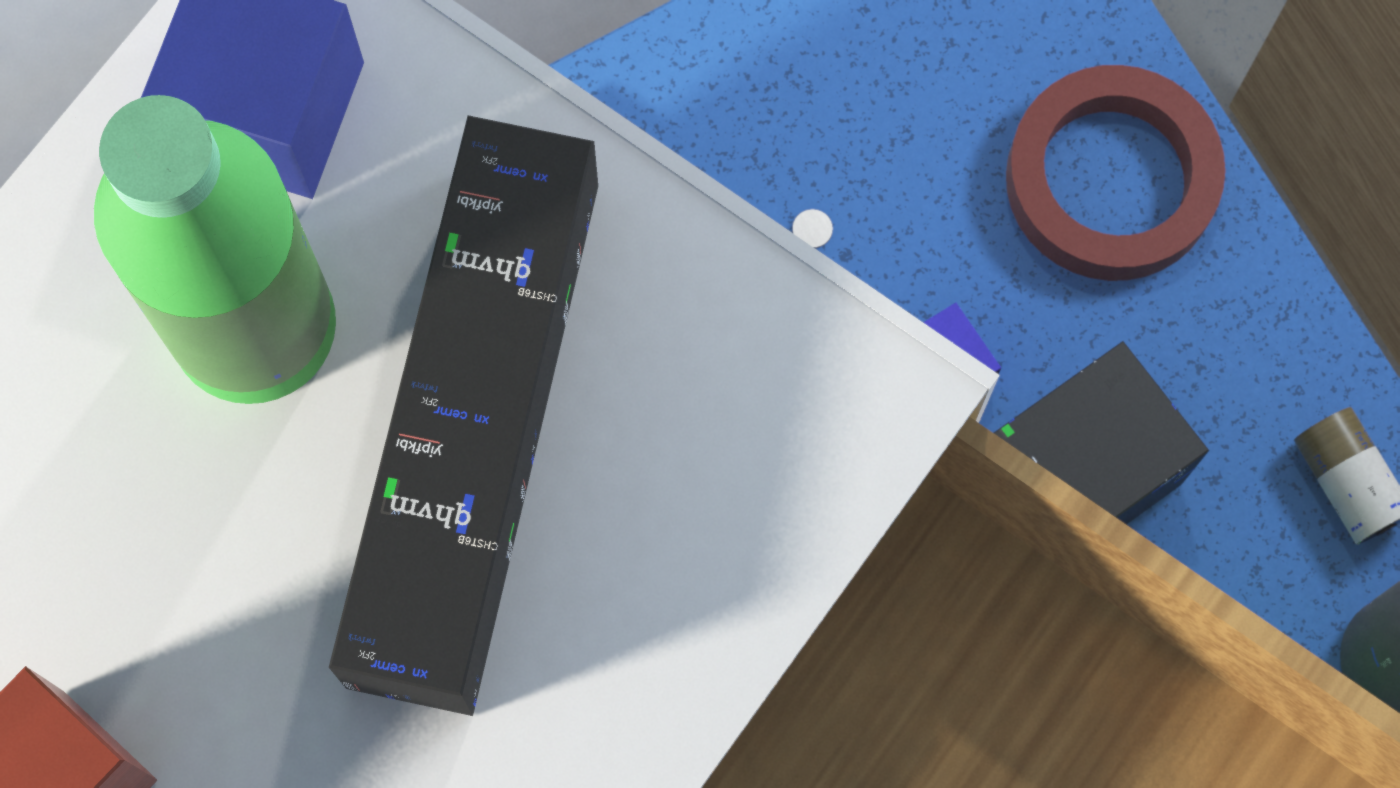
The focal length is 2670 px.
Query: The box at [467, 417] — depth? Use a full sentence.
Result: From the look of it, the box at [467, 417] is 0.82m from the camera.
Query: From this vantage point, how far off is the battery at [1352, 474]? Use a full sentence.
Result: The estimated depth of the battery at [1352, 474] from the camera is 1.32m.
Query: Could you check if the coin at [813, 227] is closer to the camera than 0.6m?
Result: No
